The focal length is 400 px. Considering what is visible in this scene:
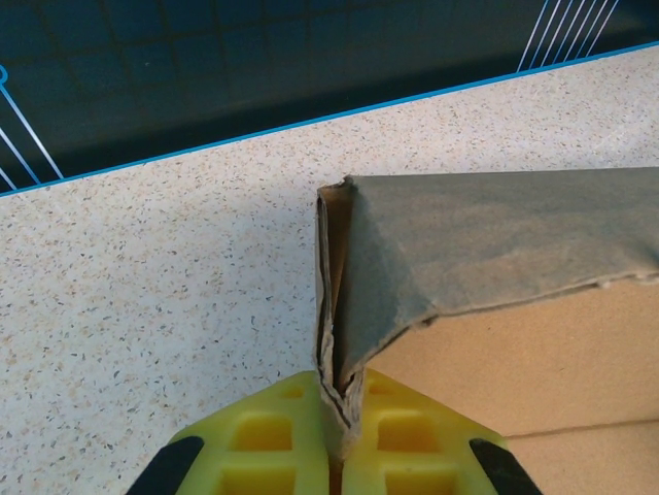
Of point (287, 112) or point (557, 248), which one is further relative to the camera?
point (287, 112)

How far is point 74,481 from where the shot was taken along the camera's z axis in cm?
20.6

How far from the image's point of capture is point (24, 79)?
28.3cm

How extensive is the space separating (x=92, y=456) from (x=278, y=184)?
0.732 feet

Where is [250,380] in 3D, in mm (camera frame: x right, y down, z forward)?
(-47, 80, 240)

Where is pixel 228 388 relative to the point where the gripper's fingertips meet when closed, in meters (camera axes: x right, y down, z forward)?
(-0.061, 0.049, 0.144)

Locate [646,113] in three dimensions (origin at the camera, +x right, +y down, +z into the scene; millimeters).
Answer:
(333, -140, 417)

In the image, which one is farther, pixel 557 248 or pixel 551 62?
pixel 551 62

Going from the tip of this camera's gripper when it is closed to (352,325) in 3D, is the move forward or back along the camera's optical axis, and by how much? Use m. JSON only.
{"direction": "back", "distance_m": 0.022}

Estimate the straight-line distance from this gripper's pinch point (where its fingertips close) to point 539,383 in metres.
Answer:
0.14

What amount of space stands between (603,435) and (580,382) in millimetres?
57

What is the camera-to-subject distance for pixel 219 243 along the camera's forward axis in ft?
0.98

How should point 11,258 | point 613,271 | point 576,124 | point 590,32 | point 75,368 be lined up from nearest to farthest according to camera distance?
point 613,271 → point 75,368 → point 11,258 → point 576,124 → point 590,32

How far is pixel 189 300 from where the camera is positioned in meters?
0.27

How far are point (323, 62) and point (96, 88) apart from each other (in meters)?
0.19

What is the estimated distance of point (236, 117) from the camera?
0.37 metres

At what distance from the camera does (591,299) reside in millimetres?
158

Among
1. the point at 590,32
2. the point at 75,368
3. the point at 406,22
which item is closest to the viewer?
the point at 75,368

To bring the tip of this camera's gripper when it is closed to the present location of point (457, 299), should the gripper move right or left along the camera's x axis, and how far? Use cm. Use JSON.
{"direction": "right", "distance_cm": 1.8}

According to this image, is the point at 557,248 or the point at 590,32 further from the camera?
the point at 590,32

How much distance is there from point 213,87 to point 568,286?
0.34 metres

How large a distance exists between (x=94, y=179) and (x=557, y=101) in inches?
18.16

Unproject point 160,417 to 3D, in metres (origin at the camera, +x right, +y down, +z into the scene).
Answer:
(-0.096, 0.096, 0.226)

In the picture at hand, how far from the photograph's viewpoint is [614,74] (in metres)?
0.46

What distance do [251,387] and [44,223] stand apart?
21.0cm

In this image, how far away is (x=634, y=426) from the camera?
0.22m

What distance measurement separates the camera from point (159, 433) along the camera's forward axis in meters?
0.22
